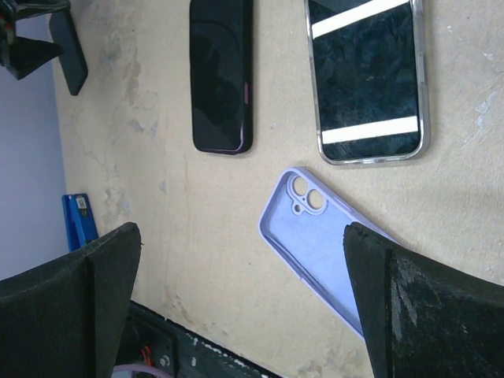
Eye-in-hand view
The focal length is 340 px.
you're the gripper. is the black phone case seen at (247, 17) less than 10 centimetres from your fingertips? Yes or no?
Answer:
no
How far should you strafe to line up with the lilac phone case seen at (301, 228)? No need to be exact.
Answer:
right: 5 centimetres
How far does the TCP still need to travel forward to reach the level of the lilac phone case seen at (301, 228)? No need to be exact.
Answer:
roughly 7 centimetres
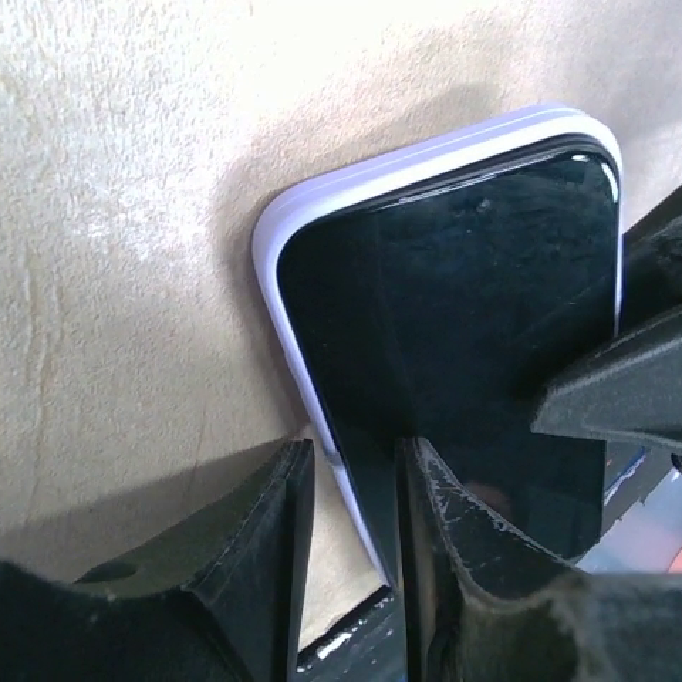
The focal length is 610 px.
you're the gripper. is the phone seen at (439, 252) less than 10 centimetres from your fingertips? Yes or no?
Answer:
yes
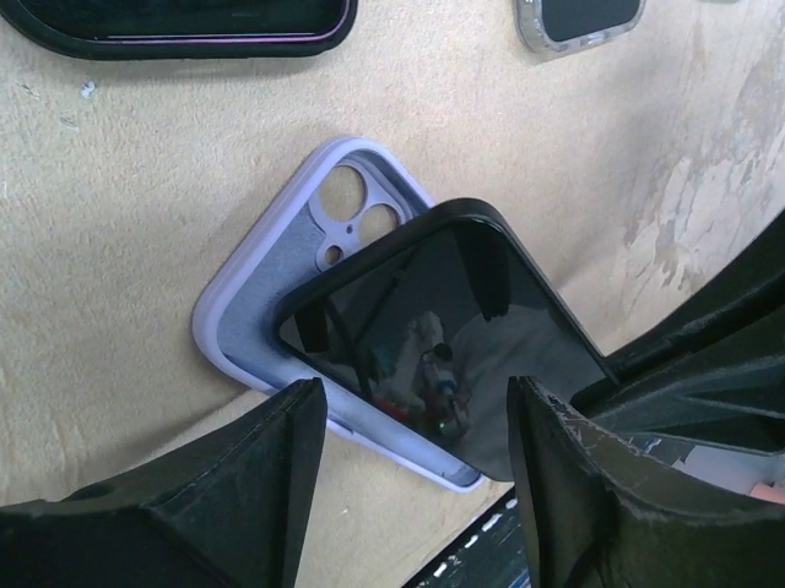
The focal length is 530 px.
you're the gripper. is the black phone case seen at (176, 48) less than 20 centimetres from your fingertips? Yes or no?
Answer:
yes
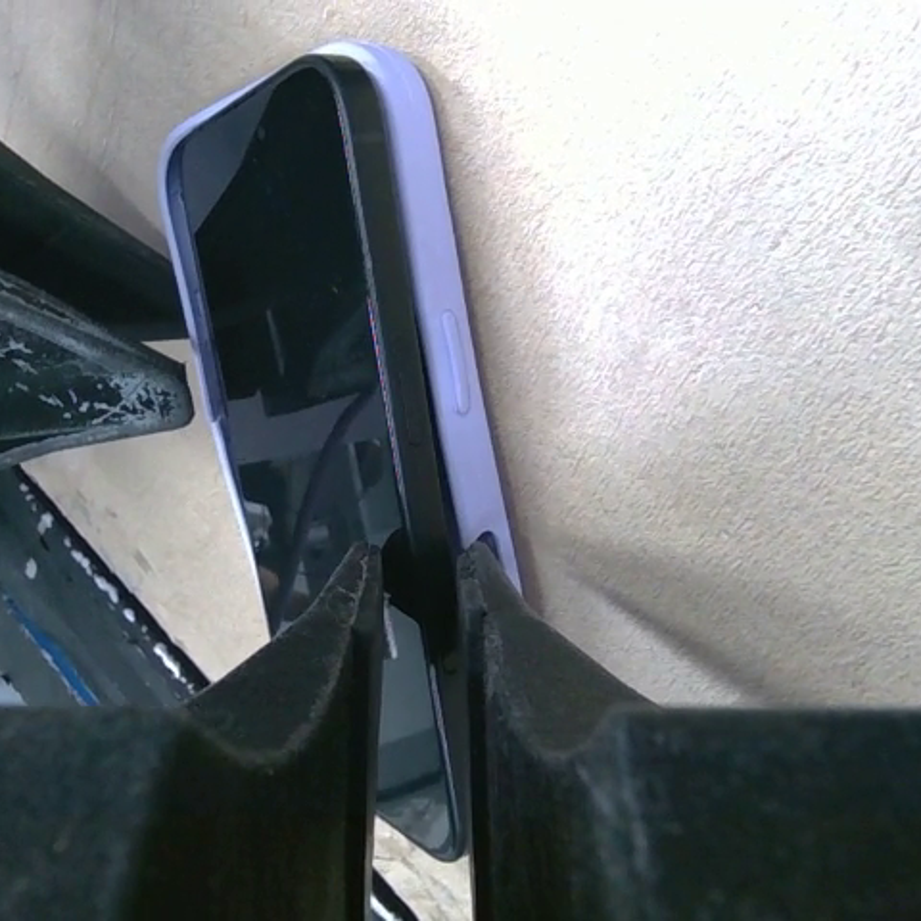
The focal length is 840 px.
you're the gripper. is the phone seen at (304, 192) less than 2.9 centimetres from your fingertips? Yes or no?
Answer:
no
